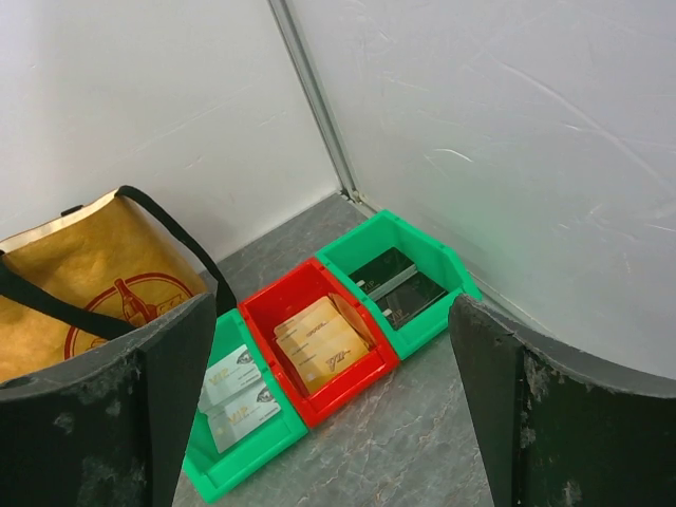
Which is the more faraway one, the spot at pixel [380, 361] or the spot at pixel [621, 432]?

spot at pixel [380, 361]

How far is the spot at pixel [656, 206] from where the picture was taken, in centimeters?

27.8

Please identify which of the spot at pixel [185, 238] and the spot at pixel [662, 246] is nearest the camera.

spot at pixel [662, 246]

From the camera's point of view, is the spot at pixel [121, 452] more than 4.4 cm away?

Yes.

Not the pixel distance, the real one: how far is the spot at pixel [558, 286] from the spot at pixel [121, 452], in centimeters?

42.9

